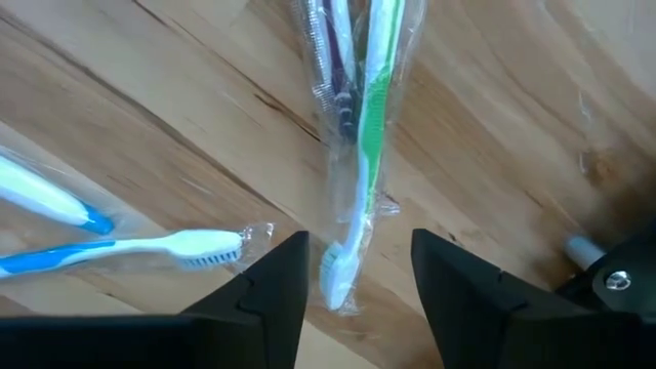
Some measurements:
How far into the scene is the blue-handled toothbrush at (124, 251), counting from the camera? It's roughly 15.2 cm from the lens.
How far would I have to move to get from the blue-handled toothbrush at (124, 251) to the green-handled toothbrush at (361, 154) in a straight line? Close to 11.8 cm.
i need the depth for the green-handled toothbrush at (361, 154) 12.7 cm.
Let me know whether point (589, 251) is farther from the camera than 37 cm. no
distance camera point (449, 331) 7.9 cm.
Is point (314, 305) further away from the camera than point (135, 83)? yes
